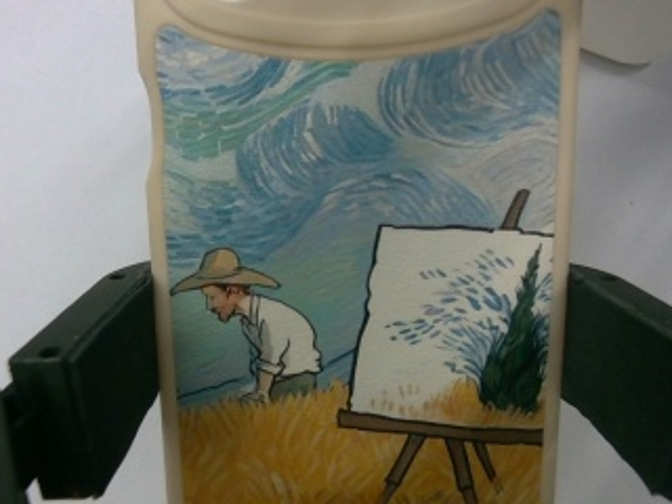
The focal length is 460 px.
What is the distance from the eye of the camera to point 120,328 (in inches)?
2.73

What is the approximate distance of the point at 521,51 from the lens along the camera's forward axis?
2.83 inches

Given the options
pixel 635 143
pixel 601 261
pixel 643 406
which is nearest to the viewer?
pixel 643 406

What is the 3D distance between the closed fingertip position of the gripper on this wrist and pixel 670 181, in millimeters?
164

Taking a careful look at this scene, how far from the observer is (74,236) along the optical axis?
0.695ft

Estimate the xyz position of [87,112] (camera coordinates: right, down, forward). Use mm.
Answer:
(-141, -79, 251)

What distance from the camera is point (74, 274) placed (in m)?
0.202

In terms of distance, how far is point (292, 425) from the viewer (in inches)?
3.08

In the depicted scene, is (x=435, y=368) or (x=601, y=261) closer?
(x=435, y=368)

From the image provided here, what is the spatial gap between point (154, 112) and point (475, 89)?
0.170ft

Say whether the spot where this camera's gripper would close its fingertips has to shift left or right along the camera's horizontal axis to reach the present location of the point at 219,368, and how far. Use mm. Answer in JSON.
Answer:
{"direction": "left", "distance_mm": 25}

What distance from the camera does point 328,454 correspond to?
0.259ft

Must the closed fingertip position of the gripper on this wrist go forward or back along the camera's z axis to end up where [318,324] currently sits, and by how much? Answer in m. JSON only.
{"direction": "back", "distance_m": 0.037}

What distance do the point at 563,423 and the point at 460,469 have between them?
9.5 centimetres

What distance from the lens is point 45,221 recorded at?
217 mm

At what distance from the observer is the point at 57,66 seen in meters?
0.272

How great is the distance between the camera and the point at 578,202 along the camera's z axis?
0.196 meters

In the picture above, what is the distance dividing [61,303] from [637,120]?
0.893ft

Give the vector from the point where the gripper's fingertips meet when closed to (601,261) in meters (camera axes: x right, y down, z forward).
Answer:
(0.100, -0.004, 0.069)

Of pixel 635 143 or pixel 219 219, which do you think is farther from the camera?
pixel 635 143

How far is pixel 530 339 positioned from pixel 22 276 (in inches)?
8.59

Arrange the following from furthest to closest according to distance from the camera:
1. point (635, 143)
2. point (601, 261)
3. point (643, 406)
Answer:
1. point (635, 143)
2. point (601, 261)
3. point (643, 406)

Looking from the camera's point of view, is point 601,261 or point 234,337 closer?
point 234,337

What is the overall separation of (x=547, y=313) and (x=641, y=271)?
0.423ft

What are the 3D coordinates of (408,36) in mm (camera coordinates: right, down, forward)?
(11, -33, 71)

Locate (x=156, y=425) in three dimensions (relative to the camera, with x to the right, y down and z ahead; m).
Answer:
(-0.068, 0.065, 0.168)

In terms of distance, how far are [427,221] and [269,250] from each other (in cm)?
2.6
